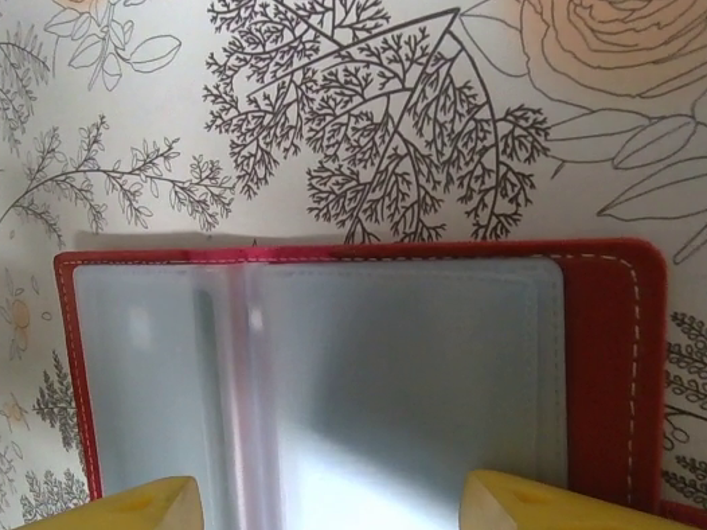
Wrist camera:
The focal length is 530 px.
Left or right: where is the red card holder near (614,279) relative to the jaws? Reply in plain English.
From what I can see, right.
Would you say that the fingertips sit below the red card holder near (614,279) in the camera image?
Yes.
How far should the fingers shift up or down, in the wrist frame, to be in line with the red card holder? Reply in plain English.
Just 1.6 in up.
